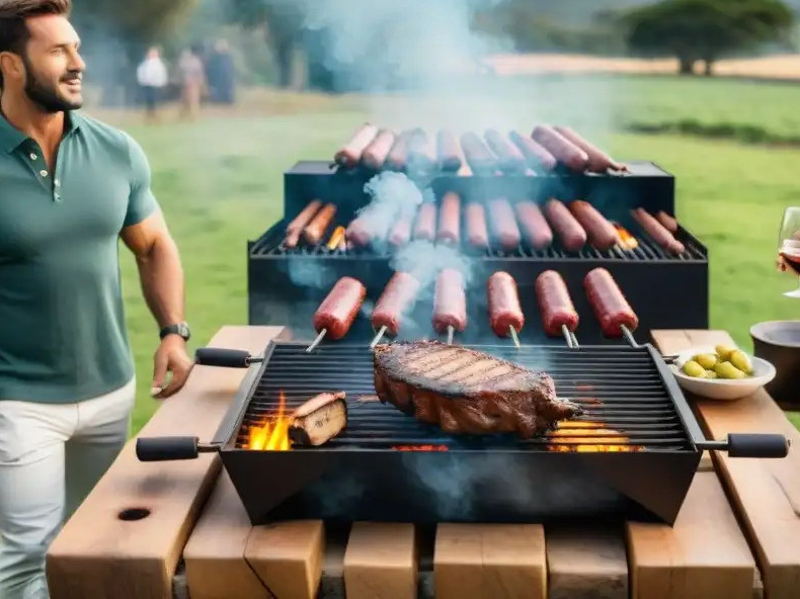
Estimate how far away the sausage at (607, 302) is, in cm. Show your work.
Edges: (595, 267), (624, 334)
Actual size ~ 27.7 cm
Apparent size = sqrt((624 - 595)**2 + (334 - 267)**2) = 73 px
Focal length ~ 950 px
Distance from the camera = focal length * actual size / apparent size = 950 * 27.7 / 73 = 360.5 cm
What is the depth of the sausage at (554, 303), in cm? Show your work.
Edges: (540, 273), (564, 336)
Actual size ~ 26.1 cm
Apparent size = sqrt((564 - 540)**2 + (336 - 273)**2) = 67 px
Distance from the camera = focal length * actual size / apparent size = 950 * 26.1 / 67 = 370.1 cm
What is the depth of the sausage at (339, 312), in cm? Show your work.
Edges: (357, 279), (326, 337)
Actual size ~ 24.8 cm
Apparent size = sqrt((357 - 326)**2 + (337 - 279)**2) = 66 px
Distance from the camera = focal length * actual size / apparent size = 950 * 24.8 / 66 = 357.0 cm
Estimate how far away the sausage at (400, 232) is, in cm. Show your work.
Edges: (409, 213), (394, 246)
Actual size ~ 17.0 cm
Apparent size = sqrt((409 - 394)**2 + (246 - 213)**2) = 36 px
Distance from the camera = focal length * actual size / apparent size = 950 * 17.0 / 36 = 448.6 cm
